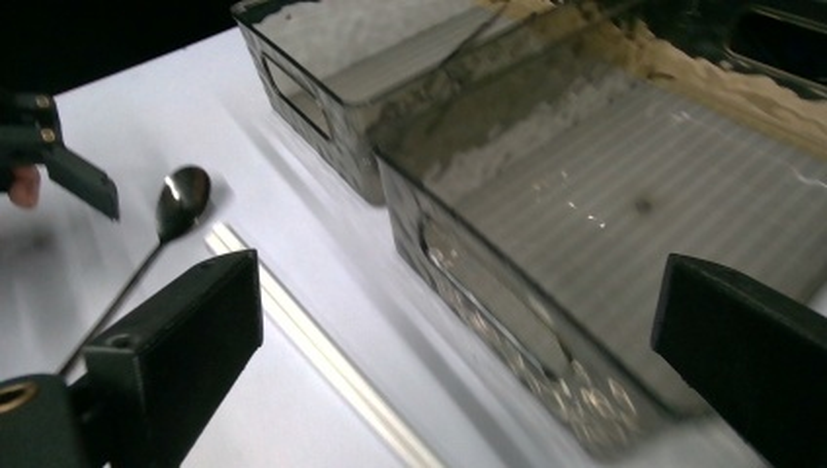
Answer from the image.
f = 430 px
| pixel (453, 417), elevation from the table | 0.0 inches |
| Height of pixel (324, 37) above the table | 1.3 inches |
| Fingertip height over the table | 4.1 inches |
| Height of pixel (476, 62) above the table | 2.6 inches |
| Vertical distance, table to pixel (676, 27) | 1.5 inches |
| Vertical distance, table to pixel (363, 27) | 1.0 inches |
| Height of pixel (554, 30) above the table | 2.4 inches |
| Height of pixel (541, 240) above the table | 0.0 inches |
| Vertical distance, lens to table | 7.8 inches |
